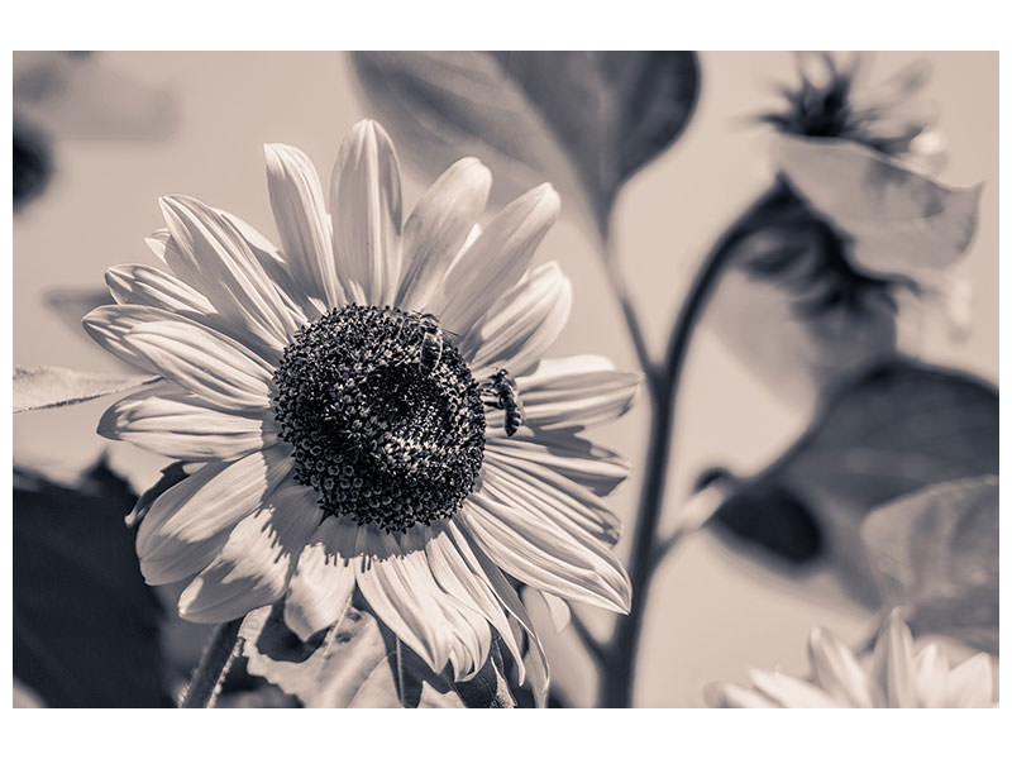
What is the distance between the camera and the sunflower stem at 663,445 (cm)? 37.7 centimeters
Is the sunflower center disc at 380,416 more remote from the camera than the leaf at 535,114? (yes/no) No
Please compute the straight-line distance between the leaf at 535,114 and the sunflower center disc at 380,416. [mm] 103 millimeters
